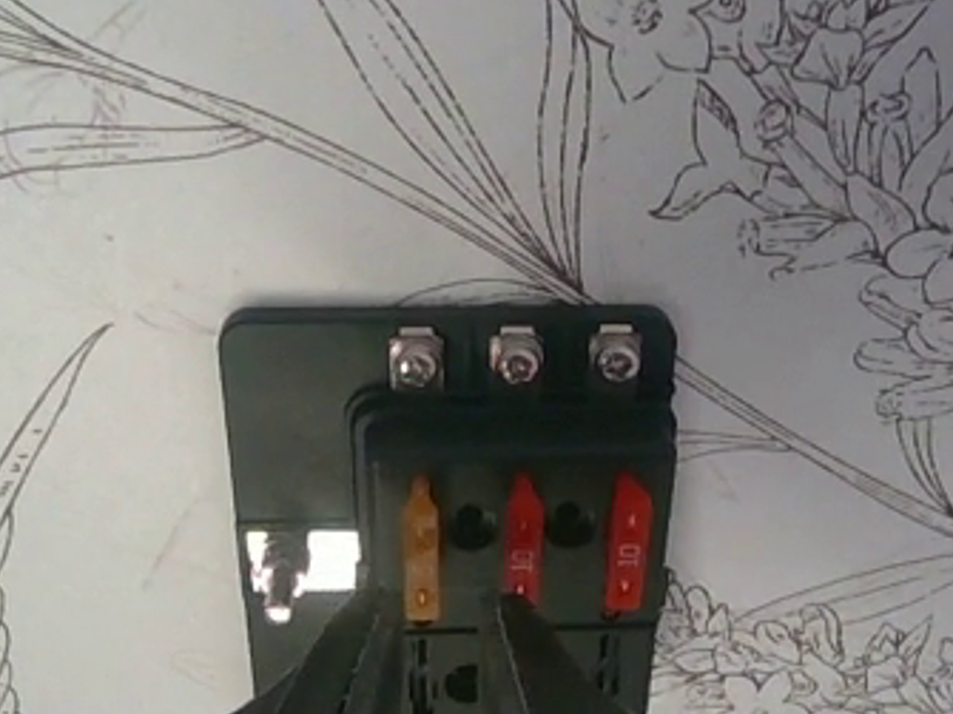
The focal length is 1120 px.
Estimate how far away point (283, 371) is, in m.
0.174
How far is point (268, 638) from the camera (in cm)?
19.8
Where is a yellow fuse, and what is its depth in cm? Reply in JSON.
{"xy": [419, 516], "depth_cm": 16.6}
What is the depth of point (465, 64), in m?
0.157
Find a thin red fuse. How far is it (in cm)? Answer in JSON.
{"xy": [632, 513], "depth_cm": 17.0}
